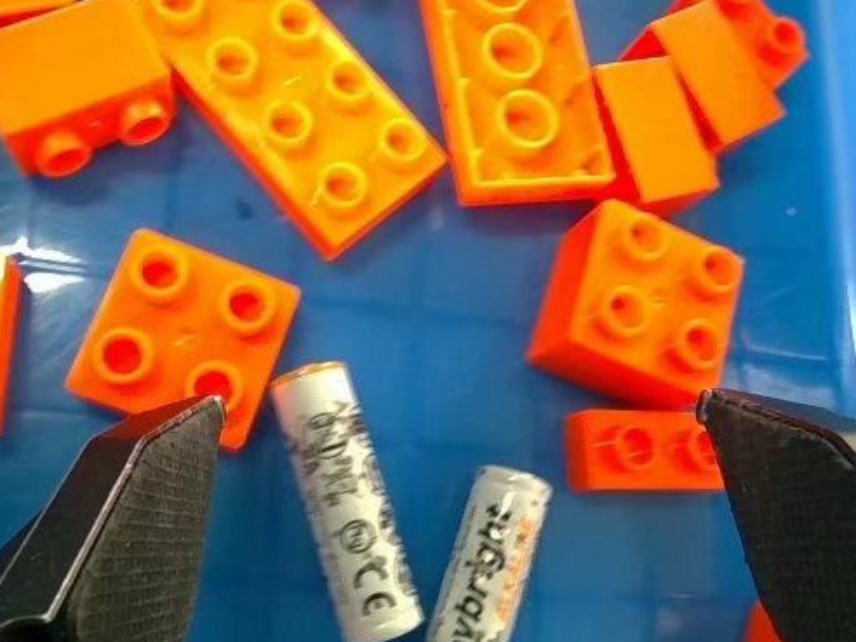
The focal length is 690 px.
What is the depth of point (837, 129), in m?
0.16
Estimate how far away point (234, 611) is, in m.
0.12
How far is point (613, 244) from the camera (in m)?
0.13
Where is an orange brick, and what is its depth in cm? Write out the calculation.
Location: (314, 120)
Edge pixels: (225, 138), (342, 39)
Apparent size = √((342 - 225)² + (138 - 39)²) = 153 px
True size ≈ 3.0 cm
Distance from the camera = focal length × true size / apparent size = 690 × 3.0 / 153 = 13.5 cm
